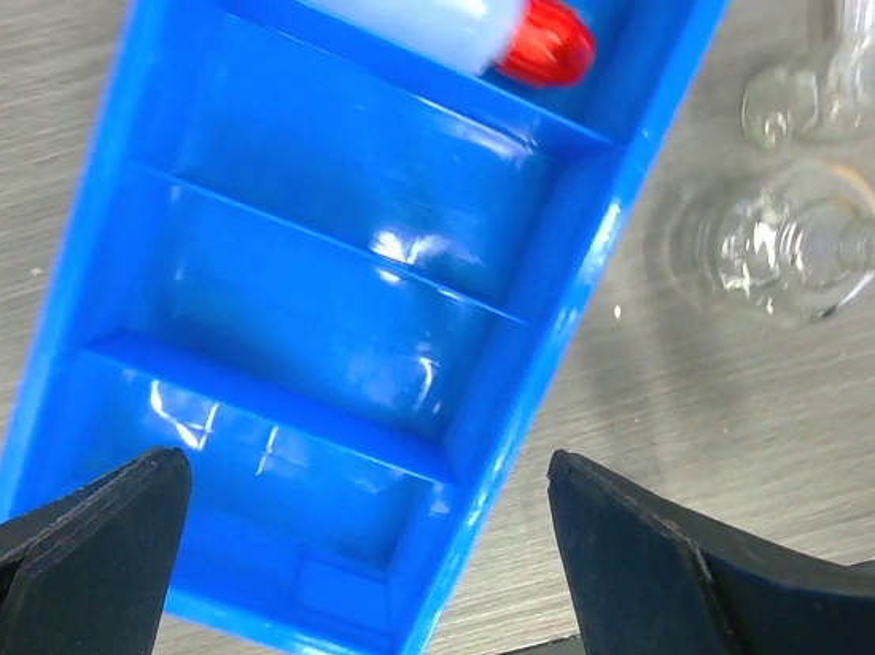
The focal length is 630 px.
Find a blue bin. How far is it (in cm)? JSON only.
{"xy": [293, 345], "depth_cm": 33.0}
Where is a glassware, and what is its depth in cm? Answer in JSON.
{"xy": [791, 245], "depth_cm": 28.0}
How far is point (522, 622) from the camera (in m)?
0.38
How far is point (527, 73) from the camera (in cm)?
27.2
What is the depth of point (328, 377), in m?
0.34
